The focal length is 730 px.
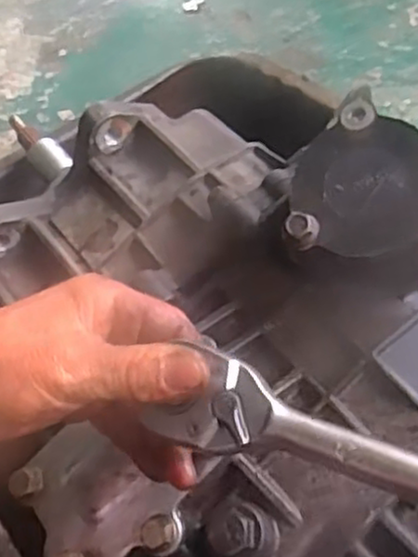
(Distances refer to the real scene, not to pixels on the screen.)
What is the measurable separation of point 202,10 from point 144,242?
58.7cm

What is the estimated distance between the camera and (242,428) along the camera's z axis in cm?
28.4

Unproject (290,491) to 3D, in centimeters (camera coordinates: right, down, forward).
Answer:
(4.0, 10.2, 35.7)

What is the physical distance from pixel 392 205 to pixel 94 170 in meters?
0.208

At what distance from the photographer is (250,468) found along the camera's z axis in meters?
0.358

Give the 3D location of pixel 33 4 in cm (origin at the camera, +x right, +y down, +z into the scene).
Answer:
(-22.9, -36.3, 96.2)

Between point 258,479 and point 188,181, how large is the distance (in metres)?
0.184

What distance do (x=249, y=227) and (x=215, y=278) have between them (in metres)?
0.034

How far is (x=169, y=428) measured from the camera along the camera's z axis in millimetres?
297

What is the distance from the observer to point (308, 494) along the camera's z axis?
355 mm

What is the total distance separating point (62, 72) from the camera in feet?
2.820

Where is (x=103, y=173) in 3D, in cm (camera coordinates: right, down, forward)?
(-6.6, -6.8, 46.7)

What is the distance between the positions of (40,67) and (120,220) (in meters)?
0.487

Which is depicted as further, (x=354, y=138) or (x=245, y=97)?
(x=245, y=97)

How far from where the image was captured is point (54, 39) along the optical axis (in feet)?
2.979

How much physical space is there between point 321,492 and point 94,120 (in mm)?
260

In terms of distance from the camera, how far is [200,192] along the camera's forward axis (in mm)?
443

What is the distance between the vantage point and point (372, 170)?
1.131ft

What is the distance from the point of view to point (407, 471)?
0.842 feet
